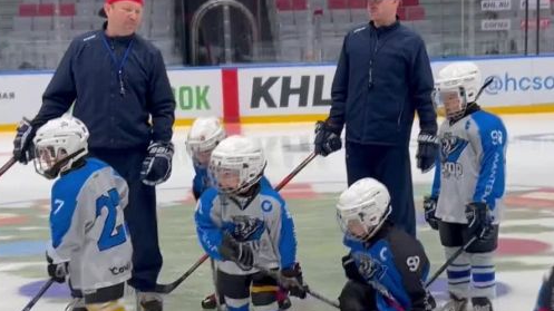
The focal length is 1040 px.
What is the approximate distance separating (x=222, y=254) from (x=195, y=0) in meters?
11.5

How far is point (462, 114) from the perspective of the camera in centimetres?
440

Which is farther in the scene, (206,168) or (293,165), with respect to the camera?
(293,165)

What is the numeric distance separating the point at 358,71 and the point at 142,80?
3.28 ft

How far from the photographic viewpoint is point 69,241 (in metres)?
3.87

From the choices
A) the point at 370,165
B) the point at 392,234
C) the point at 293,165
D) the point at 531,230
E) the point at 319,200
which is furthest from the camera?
the point at 293,165

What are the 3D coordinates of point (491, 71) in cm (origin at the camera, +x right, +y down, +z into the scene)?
(291, -113, 1416)

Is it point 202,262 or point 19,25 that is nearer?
point 202,262

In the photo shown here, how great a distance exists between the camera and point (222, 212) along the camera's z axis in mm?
4086

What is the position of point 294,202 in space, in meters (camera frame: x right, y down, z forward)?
(0.14, 0.36, 7.98)

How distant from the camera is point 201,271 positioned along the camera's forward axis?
5880 millimetres

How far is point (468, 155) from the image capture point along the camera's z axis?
438 cm

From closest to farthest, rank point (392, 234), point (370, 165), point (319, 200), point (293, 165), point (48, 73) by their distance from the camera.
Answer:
1. point (392, 234)
2. point (370, 165)
3. point (319, 200)
4. point (293, 165)
5. point (48, 73)

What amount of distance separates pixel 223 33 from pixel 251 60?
21.0 inches

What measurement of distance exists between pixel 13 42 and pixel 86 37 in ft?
31.3

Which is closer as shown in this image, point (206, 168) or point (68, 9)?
point (206, 168)

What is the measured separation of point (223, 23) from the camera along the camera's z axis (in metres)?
14.4

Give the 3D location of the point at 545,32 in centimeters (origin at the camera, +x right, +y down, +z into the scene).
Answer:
(368, -168, 1429)

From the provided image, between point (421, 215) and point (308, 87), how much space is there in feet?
22.5

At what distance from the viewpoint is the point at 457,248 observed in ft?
14.8

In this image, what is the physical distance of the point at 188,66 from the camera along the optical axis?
46.8 feet

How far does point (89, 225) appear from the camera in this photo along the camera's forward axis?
392cm

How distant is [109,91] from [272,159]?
576cm
